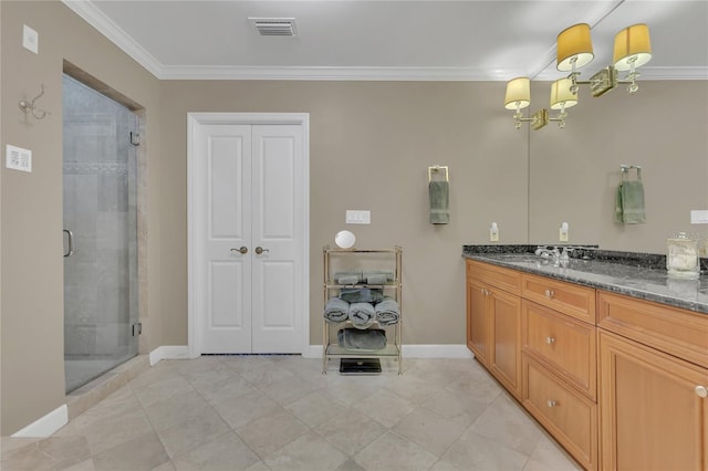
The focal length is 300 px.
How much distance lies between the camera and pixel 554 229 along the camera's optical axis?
2398mm

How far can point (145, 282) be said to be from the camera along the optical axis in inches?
97.9

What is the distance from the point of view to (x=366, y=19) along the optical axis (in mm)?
1988

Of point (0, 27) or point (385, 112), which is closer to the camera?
point (0, 27)

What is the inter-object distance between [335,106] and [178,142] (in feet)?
4.64

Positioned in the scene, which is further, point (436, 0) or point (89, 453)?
point (436, 0)

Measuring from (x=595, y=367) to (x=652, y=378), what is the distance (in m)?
0.25

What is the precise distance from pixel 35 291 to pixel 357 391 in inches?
76.5

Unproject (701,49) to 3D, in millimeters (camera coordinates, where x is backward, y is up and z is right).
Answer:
(-1386, 867, 1618)

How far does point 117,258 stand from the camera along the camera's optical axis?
8.27ft

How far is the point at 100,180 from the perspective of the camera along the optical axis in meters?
2.50

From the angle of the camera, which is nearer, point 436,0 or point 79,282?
point 436,0

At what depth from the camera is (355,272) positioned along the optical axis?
2445 millimetres

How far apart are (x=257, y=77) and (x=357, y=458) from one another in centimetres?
285

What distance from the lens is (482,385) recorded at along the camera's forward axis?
2.14 m

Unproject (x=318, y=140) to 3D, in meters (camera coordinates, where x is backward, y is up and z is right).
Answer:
(-2.62, 0.83, -0.32)

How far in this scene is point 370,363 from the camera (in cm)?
243

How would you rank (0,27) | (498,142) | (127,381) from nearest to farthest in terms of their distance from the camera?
(0,27) < (127,381) < (498,142)

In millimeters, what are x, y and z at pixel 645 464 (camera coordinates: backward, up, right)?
(-1046, -806, 1023)

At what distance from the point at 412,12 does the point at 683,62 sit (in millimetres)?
1443

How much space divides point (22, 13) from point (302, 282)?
228 cm

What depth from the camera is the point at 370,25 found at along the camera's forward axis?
80.7 inches

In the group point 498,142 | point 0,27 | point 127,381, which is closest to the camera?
point 0,27
